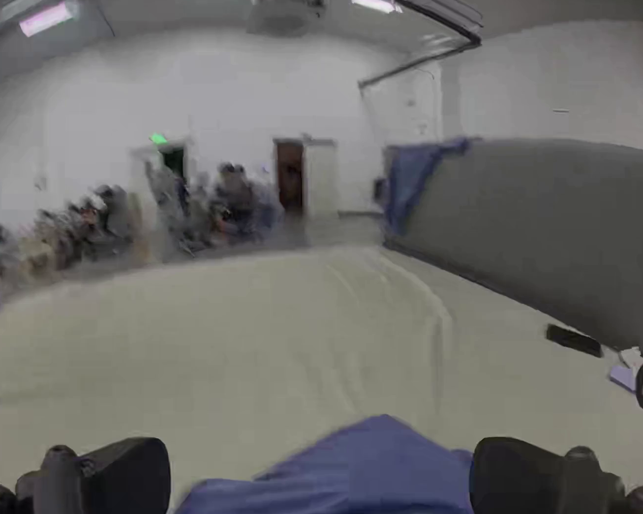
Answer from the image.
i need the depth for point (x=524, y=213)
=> 0.70 m
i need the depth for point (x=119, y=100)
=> 5.10 m
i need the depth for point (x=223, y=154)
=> 6.43 m
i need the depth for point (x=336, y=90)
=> 6.97 m
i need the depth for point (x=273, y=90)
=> 6.44 m
